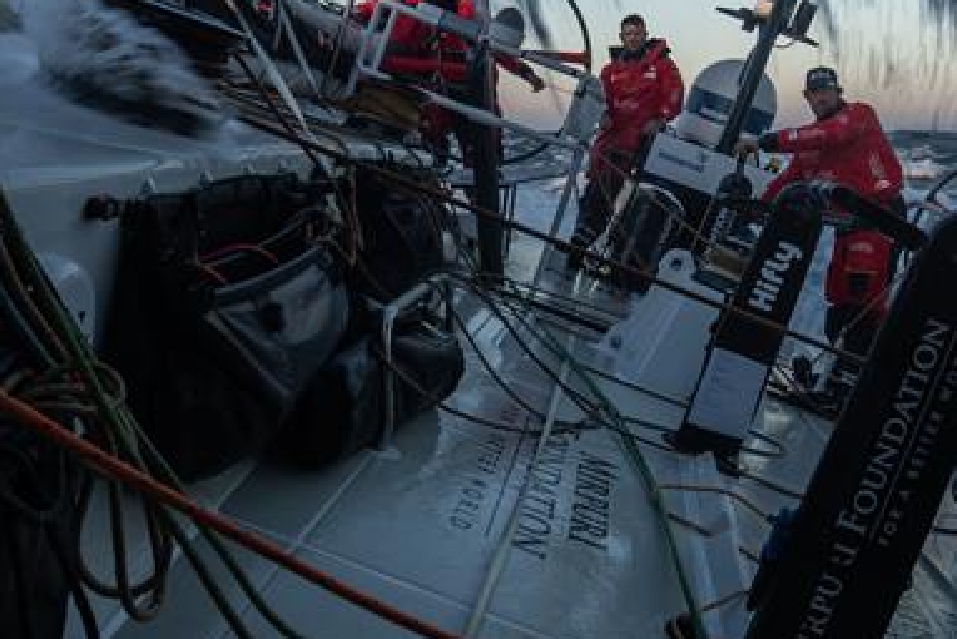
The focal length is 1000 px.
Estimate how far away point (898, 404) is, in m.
1.681
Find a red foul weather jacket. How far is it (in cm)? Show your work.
Location: (850, 169)
Endpoints: (832, 114), (868, 301)
Size in the image = √((868 − 832)² + (301 − 114)²) = 190 px
Real size ≈ 85.6 cm
Distance from the camera = focal length × real size / size in the image = 1000 × 85.6 / 190 = 450.5 cm
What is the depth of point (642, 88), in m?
6.278
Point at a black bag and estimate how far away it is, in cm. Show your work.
Location: (224, 314)
Endpoints: (184, 474), (259, 179)
Size in the image = √((259 − 184)² + (474 − 179)²) = 304 px
Real size ≈ 56.5 cm
Distance from the camera = focal length × real size / size in the image = 1000 × 56.5 / 304 = 185.9 cm
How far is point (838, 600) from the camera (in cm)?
173.4
